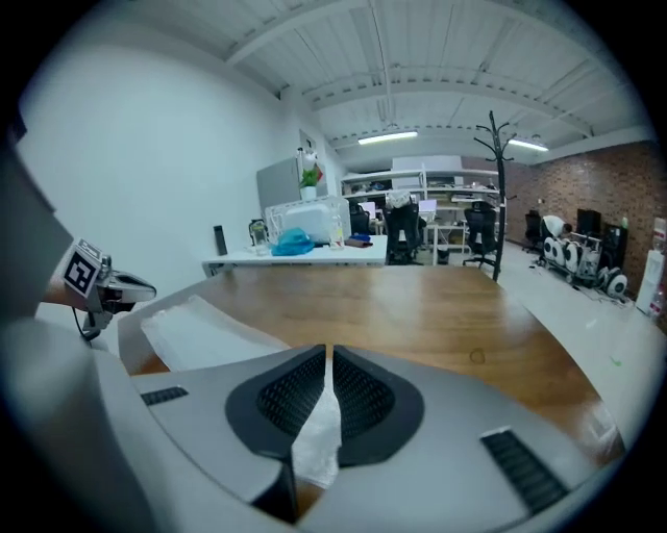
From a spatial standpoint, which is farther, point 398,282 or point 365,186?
point 365,186

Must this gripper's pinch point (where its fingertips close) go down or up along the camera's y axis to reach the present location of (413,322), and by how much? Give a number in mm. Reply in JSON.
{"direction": "down", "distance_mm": 37}

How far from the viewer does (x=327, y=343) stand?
21.2cm

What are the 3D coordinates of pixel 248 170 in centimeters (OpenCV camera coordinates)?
(-78.8, -90.4, 125.6)

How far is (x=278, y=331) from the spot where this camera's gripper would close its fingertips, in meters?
0.170

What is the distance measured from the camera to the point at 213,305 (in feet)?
1.131

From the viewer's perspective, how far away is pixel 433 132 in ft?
7.850

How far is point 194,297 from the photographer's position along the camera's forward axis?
39.8 cm

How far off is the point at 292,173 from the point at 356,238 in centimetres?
89.0

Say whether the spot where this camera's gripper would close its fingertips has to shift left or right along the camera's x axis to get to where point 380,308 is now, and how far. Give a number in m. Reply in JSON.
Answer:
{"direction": "right", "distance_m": 0.098}

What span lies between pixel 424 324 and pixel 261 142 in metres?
2.002

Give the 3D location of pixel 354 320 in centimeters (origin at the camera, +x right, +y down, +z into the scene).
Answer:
(3.9, 9.3, 25.7)

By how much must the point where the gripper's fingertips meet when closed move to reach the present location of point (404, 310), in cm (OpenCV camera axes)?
(13.7, 2.8, 15.3)

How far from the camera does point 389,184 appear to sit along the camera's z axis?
12.614 ft

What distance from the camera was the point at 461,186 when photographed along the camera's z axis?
2.528m

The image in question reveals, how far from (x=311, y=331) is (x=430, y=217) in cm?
282.9

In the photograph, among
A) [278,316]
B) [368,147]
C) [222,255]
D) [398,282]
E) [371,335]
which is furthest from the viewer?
[368,147]

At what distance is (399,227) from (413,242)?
0.939 ft

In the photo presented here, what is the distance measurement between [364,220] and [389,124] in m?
2.260

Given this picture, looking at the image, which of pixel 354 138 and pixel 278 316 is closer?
pixel 278 316

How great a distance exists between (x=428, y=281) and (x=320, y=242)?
1.882 ft

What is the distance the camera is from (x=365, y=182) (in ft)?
11.814

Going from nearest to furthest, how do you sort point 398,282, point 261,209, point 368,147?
point 398,282 < point 261,209 < point 368,147

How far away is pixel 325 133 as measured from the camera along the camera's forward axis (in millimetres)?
2839

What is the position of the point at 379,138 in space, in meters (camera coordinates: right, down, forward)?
(0.912, -2.405, 2.443)

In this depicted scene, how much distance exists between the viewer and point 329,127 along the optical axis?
2.611 meters
